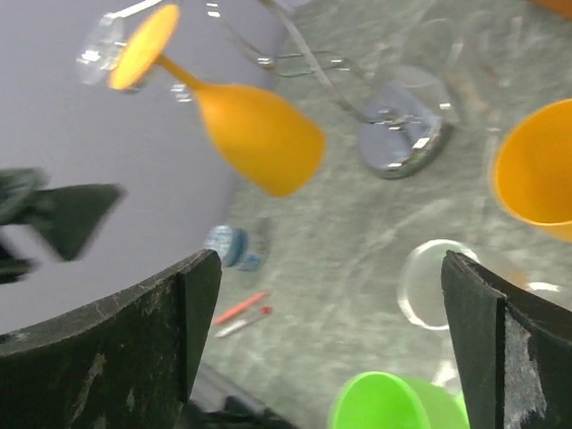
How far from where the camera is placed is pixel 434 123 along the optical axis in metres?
0.513

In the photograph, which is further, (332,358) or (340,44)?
(340,44)

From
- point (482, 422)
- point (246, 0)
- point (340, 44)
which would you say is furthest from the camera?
point (246, 0)

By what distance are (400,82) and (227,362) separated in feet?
1.638

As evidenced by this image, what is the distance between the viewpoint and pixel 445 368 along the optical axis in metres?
0.431

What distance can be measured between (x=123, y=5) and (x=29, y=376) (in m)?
0.793

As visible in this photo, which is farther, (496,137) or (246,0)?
(246,0)

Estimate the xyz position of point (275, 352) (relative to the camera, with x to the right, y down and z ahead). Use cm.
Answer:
(-1.3, 19.6, 63.7)

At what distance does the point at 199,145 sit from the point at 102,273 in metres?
0.269

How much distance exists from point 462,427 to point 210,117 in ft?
0.988

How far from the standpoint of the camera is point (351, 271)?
57.0 centimetres

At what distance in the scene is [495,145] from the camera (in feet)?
1.505

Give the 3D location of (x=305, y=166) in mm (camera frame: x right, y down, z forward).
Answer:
(20, -45, 414)

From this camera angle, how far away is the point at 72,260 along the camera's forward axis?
38.0cm

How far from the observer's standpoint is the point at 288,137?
0.392 metres

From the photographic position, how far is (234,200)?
2.782 ft

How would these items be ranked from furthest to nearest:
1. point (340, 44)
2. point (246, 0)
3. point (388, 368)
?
1. point (246, 0)
2. point (340, 44)
3. point (388, 368)

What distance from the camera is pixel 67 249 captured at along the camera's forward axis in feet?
1.246

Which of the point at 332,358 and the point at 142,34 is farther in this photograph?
the point at 332,358

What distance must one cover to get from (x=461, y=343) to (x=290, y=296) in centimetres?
53.7

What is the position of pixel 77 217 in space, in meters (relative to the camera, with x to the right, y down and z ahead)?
(-0.165, 0.002, 0.379)

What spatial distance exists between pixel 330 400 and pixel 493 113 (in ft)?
1.286

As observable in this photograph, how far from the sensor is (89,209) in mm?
377
